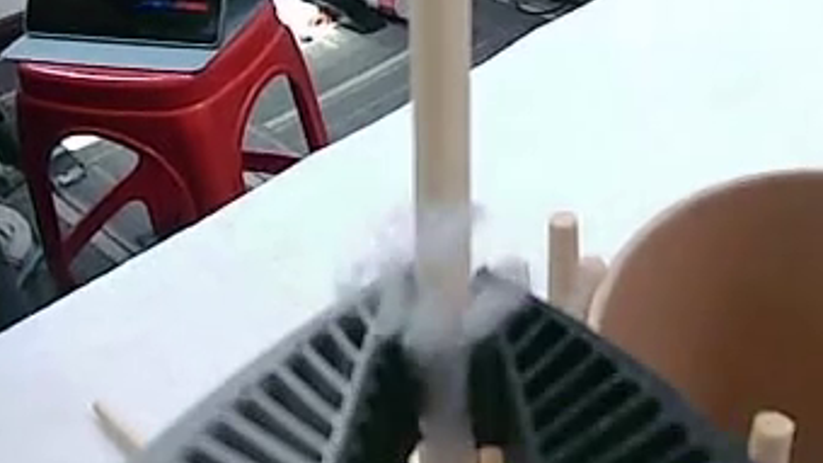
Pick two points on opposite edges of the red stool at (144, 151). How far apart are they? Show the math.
True size ~ 38.8 cm
Opposite edges: (28, 181), (317, 107)
Size in pixels = sqrt((317 - 28)**2 + (181 - 107)**2) = 298 px
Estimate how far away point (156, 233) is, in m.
1.736
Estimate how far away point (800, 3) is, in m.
0.635
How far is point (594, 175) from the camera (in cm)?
50.8
